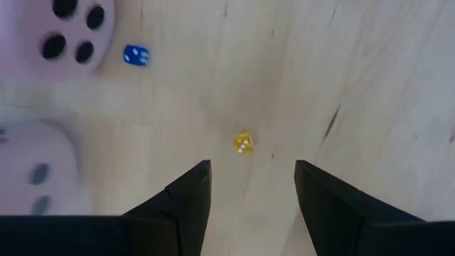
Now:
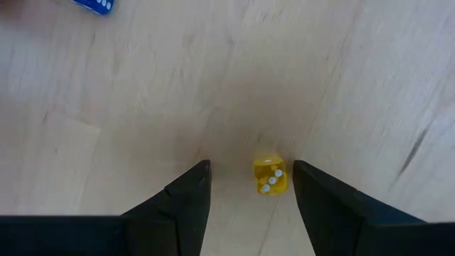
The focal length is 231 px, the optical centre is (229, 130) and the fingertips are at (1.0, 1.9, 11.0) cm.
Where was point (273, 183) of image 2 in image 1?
[244, 148]
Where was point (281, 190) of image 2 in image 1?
[249, 151]
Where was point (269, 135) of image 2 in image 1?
[242, 123]
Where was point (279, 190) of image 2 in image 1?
[248, 152]
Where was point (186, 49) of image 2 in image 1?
[188, 78]
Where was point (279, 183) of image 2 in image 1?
[247, 148]
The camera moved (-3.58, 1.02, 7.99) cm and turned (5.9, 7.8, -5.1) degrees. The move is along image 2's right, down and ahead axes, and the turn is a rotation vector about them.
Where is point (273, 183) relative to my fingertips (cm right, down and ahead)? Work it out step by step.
Match in image 1: (244, 148)
Lens distortion: small
Corrected for the turn = (244, 148) rotated by (-5.9, -7.8, 5.1) degrees = (210, 172)
Shift in x = 210 − 273 = -63 px
Pixels from centre = 210 − 229 = -19 px
Depth = (focal length × move right − pixels from centre × move ahead) / shift = (231 × (-3.58) − (-19) × 7.99) / (-63) = (-826.98 − (-151.81)) / (-63) = -675.17 / (-63) = 10.7 cm
Right of the camera = (x − centre x) × depth / focal length = (273 − 229) × 10.7 / 231 = 2.0 cm
Down from the camera = (y − centre y) × depth / focal length = (183 − 130) × 10.7 / 231 = 2.5 cm
Offset = (right, down, depth) − fingertips = (2.0, 2.5, 10.7) − (1.0, 1.9, 11.0) = (1.0, 0.6, -0.3) cm
If I closed now, would that point be between the fingertips? yes
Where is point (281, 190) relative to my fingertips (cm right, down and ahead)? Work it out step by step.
Match in image 1: (249, 151)
Lens distortion: small
Corrected for the turn = (249, 151) rotated by (-5.9, -7.8, 5.1) degrees = (215, 176)
Shift in x = 215 − 281 = -66 px
Pixels from centre = 215 − 229 = -14 px
Depth = (focal length × move right − pixels from centre × move ahead) / shift = (231 × (-3.58) − (-14) × 7.99) / (-66) = (-826.98 − (-111.86)) / (-66) = -715.12 / (-66) = 10.8 cm
Right of the camera = (x − centre x) × depth / focal length = (281 − 229) × 10.8 / 231 = 2.4 cm
Down from the camera = (y − centre y) × depth / focal length = (190 − 130) × 10.8 / 231 = 2.8 cm
Offset = (right, down, depth) − fingertips = (2.4, 2.8, 10.8) − (1.0, 1.9, 11.0) = (1.4, 0.9, -0.2) cm
If I closed now, would that point be between the fingertips? yes
